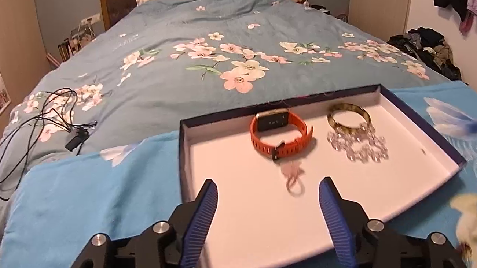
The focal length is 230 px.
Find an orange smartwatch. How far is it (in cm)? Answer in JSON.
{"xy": [278, 118], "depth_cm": 27.5}
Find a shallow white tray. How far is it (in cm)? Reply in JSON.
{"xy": [264, 229], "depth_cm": 18.1}
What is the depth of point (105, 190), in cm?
19.5
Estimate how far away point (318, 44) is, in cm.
84.6
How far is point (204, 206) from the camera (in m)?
0.097
